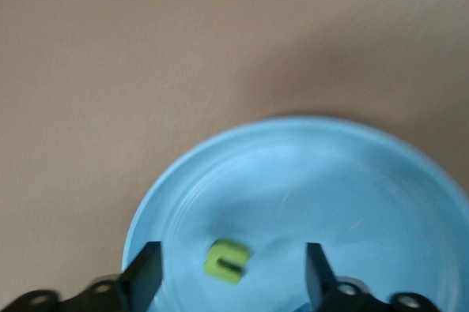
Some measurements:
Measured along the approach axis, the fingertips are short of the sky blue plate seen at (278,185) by 1.8 cm.
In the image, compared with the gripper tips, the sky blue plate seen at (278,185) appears higher.
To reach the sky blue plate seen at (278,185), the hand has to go right.
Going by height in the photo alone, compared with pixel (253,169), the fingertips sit lower.
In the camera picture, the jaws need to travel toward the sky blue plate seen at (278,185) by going up.
